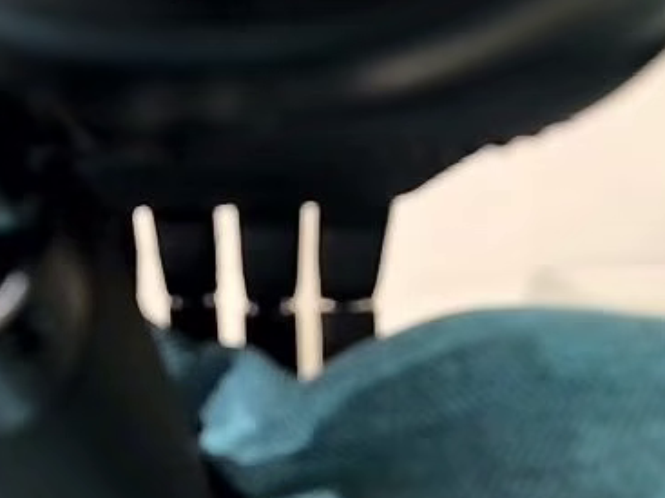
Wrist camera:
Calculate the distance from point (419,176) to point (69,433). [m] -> 0.055
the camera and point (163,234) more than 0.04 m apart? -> Yes
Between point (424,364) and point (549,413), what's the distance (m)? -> 0.021
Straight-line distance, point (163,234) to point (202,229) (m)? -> 0.007
